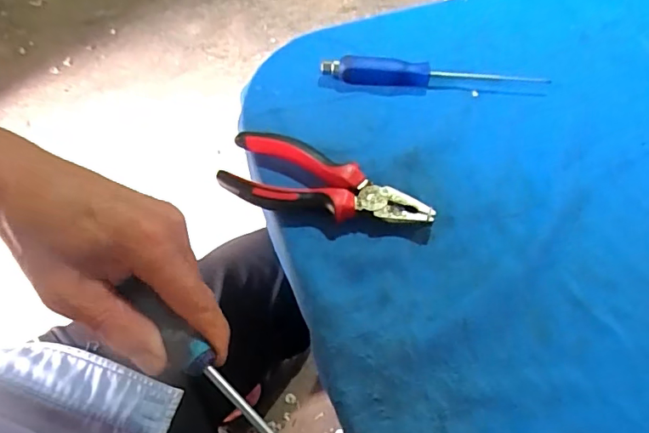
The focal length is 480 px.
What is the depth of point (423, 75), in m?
0.399
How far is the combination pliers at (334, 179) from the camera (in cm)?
36.0
